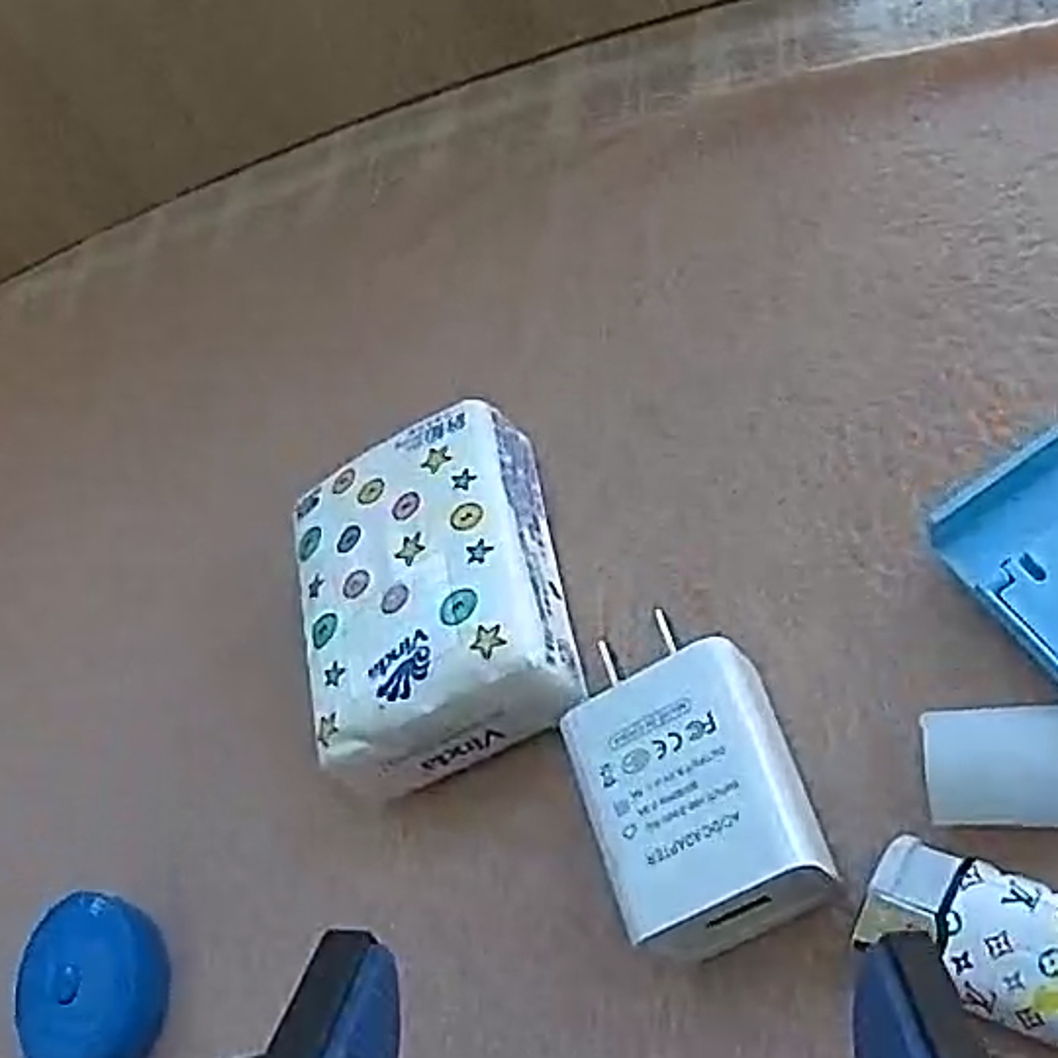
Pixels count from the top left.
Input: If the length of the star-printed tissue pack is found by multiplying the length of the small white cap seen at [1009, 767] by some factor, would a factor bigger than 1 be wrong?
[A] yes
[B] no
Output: [B] no
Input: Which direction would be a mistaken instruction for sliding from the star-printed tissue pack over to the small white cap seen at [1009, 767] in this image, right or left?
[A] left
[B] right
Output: [A] left
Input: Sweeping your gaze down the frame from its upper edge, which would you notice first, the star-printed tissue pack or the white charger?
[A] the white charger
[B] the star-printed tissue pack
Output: [B] the star-printed tissue pack
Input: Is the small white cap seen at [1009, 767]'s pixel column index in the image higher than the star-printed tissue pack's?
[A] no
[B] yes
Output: [B] yes
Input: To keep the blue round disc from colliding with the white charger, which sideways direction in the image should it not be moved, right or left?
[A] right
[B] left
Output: [A] right
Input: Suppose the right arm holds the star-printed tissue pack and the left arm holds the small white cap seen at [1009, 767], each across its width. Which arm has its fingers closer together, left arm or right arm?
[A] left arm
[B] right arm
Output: [A] left arm
